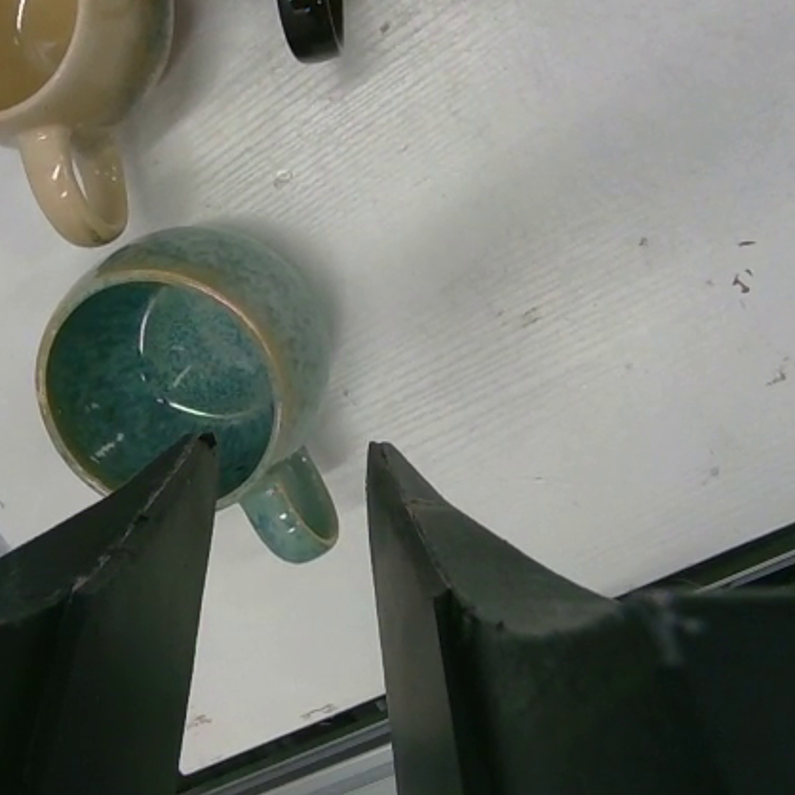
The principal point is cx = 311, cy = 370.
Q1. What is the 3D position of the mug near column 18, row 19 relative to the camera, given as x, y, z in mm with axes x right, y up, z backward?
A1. (-118, 141, -298)

